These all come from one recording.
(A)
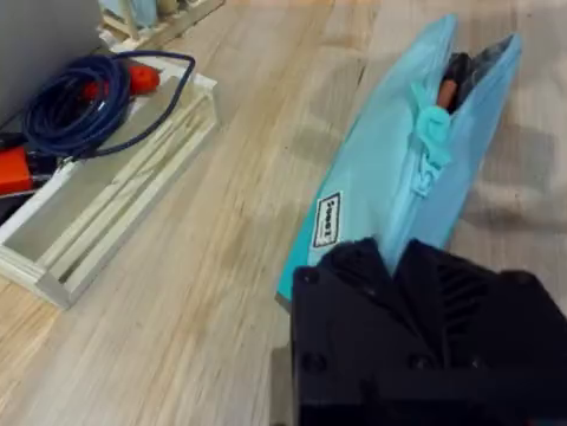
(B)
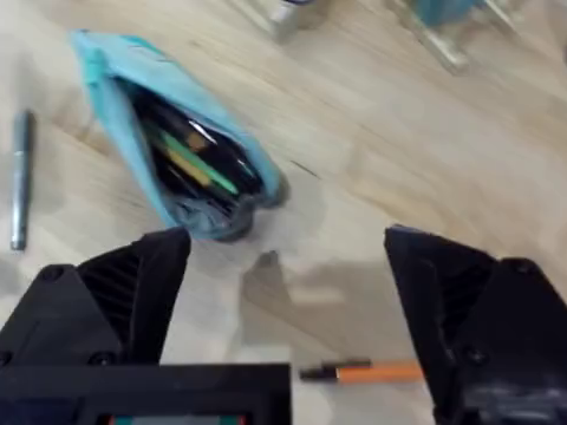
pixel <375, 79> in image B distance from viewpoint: 42 cm.
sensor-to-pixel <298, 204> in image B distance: 41 cm.
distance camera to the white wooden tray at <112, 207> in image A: 29 cm.
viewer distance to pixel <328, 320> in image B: 40 cm.
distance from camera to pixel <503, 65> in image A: 24 cm.
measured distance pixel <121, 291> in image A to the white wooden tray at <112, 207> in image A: 6 cm.
